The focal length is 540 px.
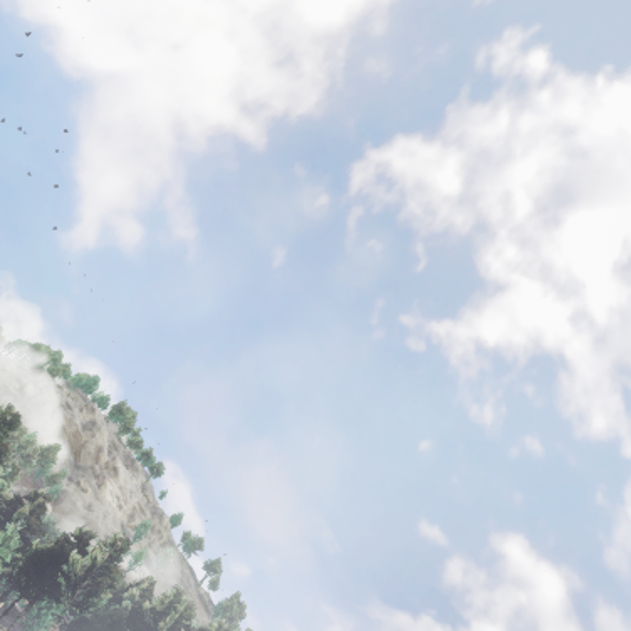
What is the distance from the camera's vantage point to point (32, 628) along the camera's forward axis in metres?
70.5

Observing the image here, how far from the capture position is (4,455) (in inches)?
2632

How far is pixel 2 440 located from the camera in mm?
67438

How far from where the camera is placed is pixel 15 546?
67.0 m

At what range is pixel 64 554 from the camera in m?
60.6

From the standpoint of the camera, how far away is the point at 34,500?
233 ft

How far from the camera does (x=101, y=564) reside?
61073mm
